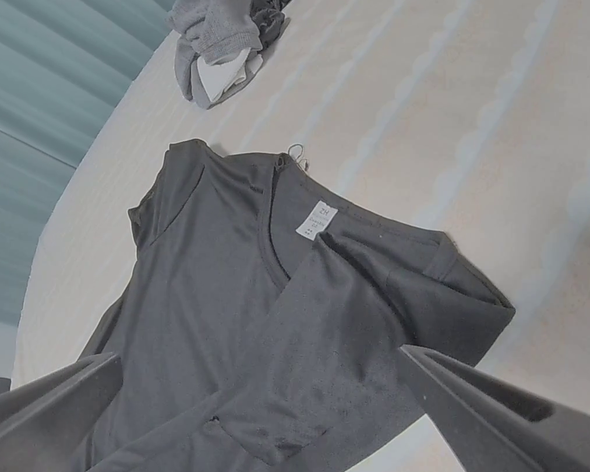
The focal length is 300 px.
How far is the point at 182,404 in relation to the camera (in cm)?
24.8

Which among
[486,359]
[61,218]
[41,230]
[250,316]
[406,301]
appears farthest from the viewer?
[41,230]

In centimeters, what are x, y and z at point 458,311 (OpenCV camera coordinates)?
(8.9, 4.1, 15.4)

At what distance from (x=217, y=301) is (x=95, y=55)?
1552 mm

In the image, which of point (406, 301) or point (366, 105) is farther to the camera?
point (366, 105)

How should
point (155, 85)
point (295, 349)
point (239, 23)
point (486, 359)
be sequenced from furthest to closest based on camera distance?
point (155, 85), point (239, 23), point (295, 349), point (486, 359)

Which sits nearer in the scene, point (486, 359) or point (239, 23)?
point (486, 359)

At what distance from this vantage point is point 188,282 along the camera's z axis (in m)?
0.306

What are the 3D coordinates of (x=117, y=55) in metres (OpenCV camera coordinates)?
(-0.867, -0.896, 1.180)

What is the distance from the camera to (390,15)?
26.6 centimetres

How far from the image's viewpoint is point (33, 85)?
103.8 cm

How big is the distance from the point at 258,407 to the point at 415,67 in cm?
29.1

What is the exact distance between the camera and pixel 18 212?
135.8 centimetres

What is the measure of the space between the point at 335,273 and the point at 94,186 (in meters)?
0.856

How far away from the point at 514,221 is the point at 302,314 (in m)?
0.143

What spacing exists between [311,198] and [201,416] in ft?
0.674

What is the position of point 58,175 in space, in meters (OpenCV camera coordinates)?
(-1.339, -0.323, 1.375)

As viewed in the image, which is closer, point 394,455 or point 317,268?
point 394,455

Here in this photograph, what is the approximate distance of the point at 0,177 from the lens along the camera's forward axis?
118.8cm

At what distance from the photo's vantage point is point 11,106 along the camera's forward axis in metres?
1.027

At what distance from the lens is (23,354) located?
0.708 metres

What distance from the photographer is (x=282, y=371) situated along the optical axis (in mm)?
195

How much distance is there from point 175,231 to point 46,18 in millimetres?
1498
